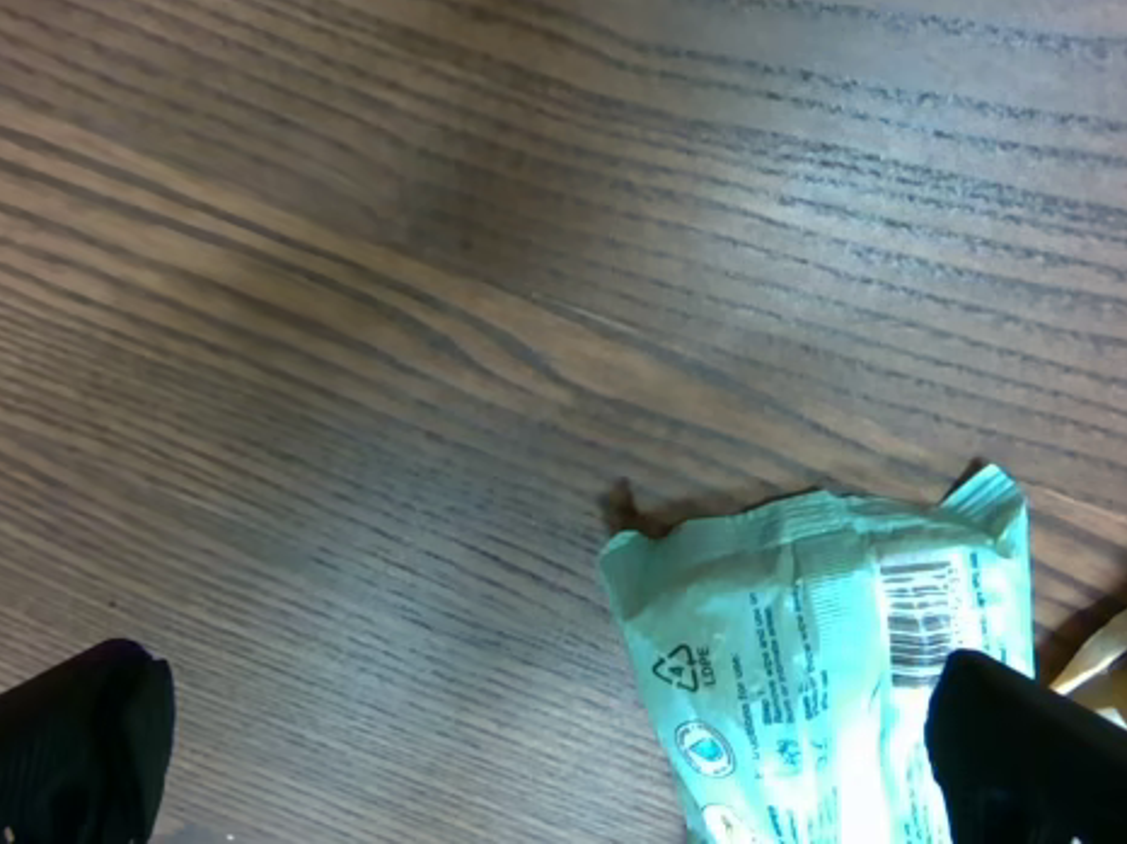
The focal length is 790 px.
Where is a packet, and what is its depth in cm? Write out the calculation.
Pixel: (799, 610)
Opposite edges: (645, 699), (1031, 645)
Size in pixels = sqrt((1031 - 645)**2 + (699 - 645)**2) = 390 px
Real size ~ 7.6 cm
Distance = focal length * real size / size in pixels = 790 * 7.6 / 390 = 15.4 cm
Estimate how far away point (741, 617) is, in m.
0.15
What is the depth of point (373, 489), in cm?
17.5
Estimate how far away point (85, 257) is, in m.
0.17
